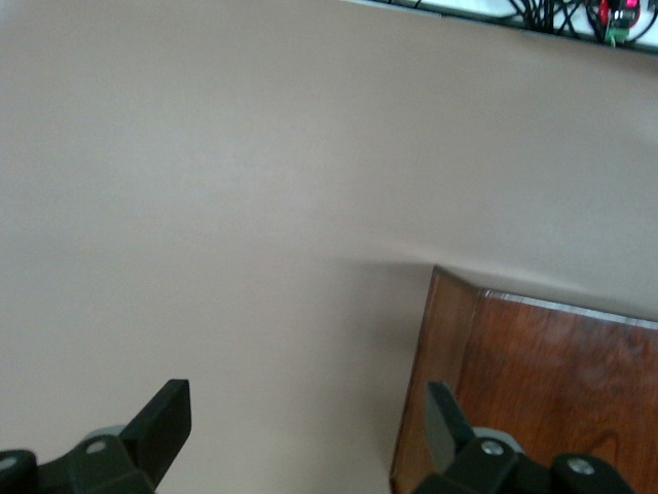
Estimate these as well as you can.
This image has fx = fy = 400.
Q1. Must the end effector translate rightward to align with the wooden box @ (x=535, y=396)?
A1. yes

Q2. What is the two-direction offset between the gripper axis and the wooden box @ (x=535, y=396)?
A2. 21.0 cm to the right, 10.0 cm down

